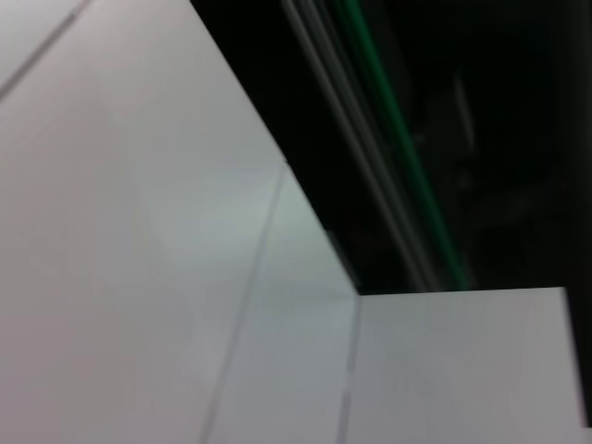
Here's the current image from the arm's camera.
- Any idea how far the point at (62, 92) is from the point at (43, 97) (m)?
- 0.020 m
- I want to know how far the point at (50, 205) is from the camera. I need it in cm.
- 42.3 cm
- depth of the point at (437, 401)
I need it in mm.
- 939 mm
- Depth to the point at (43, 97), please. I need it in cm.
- 43.5 cm
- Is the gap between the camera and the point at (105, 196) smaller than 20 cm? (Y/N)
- N
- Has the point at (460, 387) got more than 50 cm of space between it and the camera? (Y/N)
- Y
